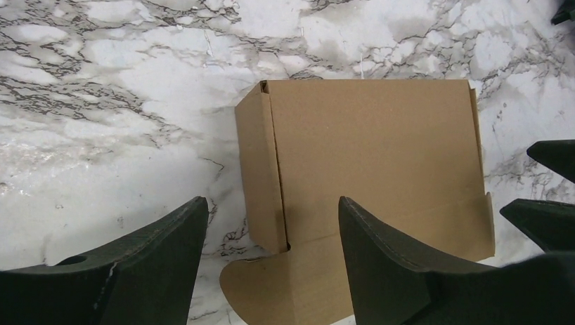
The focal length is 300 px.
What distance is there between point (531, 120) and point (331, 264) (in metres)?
0.348

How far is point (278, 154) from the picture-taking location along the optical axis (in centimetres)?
16.4

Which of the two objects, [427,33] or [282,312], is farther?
[427,33]

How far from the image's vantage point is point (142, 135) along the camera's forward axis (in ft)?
0.600

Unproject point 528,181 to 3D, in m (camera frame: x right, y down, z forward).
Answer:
(0.287, 0.023, 0.359)

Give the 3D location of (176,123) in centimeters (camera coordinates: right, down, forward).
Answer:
(-7.0, -2.5, 19.1)

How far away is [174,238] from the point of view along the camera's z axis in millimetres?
102

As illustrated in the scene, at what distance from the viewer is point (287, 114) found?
167 mm

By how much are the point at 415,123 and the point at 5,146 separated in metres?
0.239

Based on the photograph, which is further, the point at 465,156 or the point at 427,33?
the point at 427,33

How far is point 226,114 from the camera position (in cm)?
20.5

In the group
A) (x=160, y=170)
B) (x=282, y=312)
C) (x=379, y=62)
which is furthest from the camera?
(x=379, y=62)

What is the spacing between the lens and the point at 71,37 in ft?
0.553

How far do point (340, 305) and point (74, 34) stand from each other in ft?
0.707

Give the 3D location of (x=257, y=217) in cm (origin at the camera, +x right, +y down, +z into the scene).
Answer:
(-1.8, 3.4, 18.8)

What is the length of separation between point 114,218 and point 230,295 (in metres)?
0.081

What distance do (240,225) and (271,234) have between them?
0.046 meters

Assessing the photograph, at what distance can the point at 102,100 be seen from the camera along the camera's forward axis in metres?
0.174

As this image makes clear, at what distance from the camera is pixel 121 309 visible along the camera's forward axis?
0.228 ft

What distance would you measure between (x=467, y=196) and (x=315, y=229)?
0.132 meters

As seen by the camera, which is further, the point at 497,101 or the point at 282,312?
the point at 497,101

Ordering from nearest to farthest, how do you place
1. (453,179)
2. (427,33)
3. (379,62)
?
(453,179)
(379,62)
(427,33)

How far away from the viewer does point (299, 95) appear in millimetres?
171
